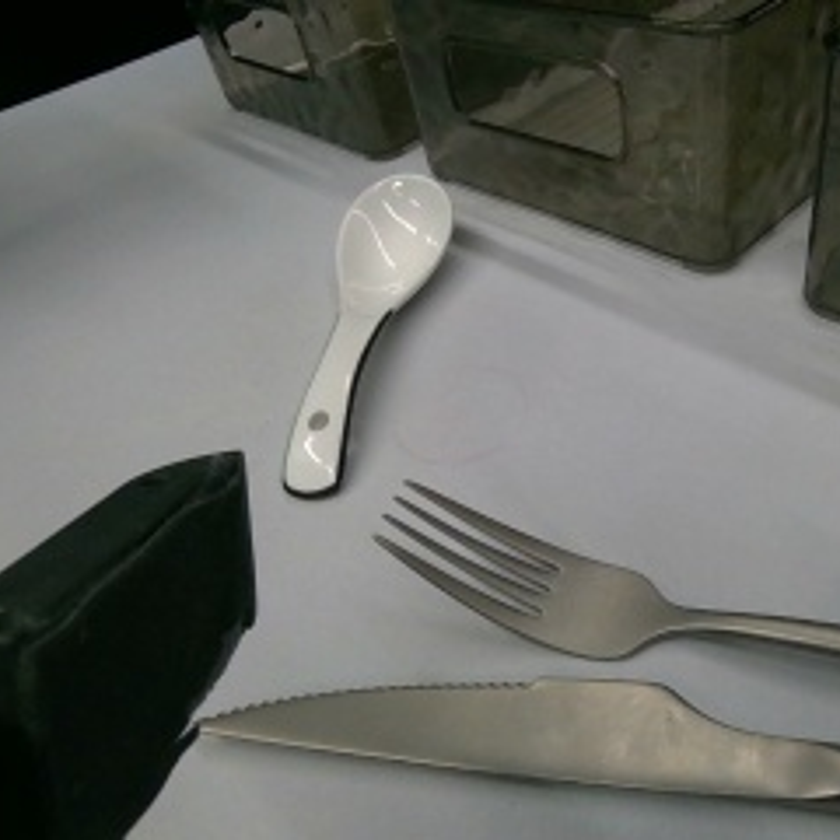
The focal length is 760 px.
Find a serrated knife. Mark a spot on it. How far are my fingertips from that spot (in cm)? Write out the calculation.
Where the fingertips would meet: at (594, 464), depth: about 11.2 cm
Serrated knife: at (610, 733), depth: about 14.4 cm
Forward = object depth - fingertip depth = 14.4 - 11.2 = 3.2 cm
Right of the fingertips: about 0.6 cm
Down from the fingertips: about 5.3 cm
Straight-line distance = sqrt(forward^2 + right^2 + down^2) = sqrt(3.2^2 + 0.6^2 + 5.3^2) = 6.2 cm
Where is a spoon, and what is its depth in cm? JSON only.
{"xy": [397, 218], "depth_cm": 27.1}
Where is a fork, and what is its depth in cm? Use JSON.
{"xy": [575, 603], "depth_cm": 16.6}
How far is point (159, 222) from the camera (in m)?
0.34
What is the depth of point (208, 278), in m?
0.30
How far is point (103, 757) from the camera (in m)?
0.06
